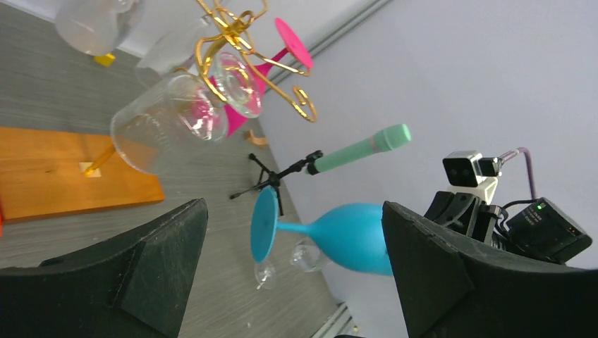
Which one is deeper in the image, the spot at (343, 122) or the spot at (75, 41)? spot at (343, 122)
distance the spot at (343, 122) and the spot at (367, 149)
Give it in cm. 32.5
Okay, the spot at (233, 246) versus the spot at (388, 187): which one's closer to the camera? spot at (233, 246)
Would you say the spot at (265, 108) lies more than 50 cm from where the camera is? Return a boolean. true
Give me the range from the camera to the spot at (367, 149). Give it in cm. 60.3
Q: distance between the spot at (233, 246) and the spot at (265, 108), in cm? 54.8
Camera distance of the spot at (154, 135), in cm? 24.0
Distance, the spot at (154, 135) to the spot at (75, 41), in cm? 21.2
